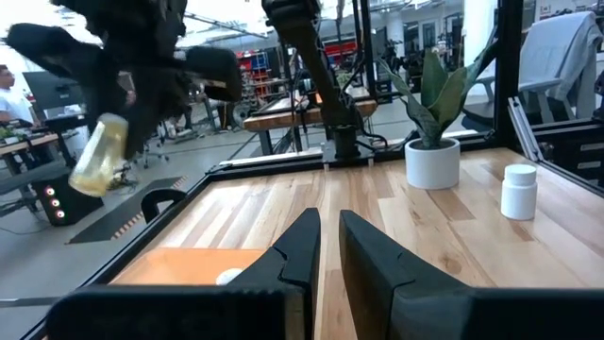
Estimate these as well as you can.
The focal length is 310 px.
| lens-to-spot at (39, 116) distance (metres) | 3.41 |
| the spot at (484, 63) z distance from camera (metres) | 0.59 |
| depth reading for the spot at (572, 187) (metres) | 0.49 |
| the spot at (432, 324) z distance from camera (metres) | 0.04 |
